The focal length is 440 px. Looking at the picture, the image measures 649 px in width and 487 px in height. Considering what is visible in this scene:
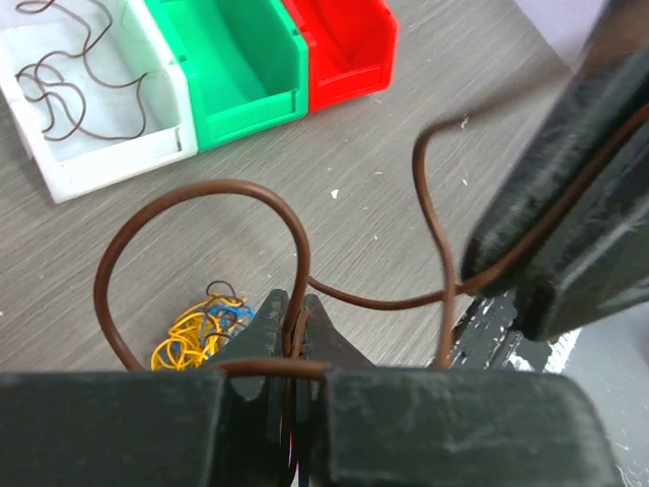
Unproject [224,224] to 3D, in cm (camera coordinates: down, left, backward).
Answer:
(-1.7, 9.2, -39.6)

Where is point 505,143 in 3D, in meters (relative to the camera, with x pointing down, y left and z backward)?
(-0.134, -0.242, -0.604)

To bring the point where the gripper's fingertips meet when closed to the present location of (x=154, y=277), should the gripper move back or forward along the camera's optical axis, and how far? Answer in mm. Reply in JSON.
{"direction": "forward", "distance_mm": 207}

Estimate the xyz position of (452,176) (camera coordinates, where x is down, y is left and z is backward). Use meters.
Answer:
(-0.082, -0.154, -0.542)

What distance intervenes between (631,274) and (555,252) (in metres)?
0.011

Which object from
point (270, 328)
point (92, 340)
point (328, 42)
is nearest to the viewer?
point (270, 328)

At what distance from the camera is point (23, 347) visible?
30.1 cm

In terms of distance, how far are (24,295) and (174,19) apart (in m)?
0.300

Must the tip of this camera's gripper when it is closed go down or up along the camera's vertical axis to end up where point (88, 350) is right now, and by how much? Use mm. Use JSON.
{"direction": "down", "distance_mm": 62}

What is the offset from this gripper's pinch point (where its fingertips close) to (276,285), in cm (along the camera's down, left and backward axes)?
(2.0, 3.3, -25.2)

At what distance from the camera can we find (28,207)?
0.328m

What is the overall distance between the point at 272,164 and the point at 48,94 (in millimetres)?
204

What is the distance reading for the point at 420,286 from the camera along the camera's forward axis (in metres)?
0.473

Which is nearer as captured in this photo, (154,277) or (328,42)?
(154,277)

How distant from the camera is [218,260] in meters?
0.384

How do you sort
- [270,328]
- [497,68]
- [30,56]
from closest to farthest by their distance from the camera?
[270,328] < [30,56] < [497,68]

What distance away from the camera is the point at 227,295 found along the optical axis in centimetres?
37.8

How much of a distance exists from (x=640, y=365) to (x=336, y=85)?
0.528 metres

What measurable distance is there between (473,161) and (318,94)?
23.6 centimetres

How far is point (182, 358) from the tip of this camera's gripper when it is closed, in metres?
0.228

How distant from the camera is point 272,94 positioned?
1.461 feet

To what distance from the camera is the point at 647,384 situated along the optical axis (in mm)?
583

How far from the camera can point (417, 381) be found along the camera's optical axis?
1.34 inches

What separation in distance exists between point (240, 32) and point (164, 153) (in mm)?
171

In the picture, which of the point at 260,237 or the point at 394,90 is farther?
the point at 394,90

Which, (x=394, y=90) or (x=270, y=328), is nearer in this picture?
(x=270, y=328)

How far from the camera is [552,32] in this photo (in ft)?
2.376
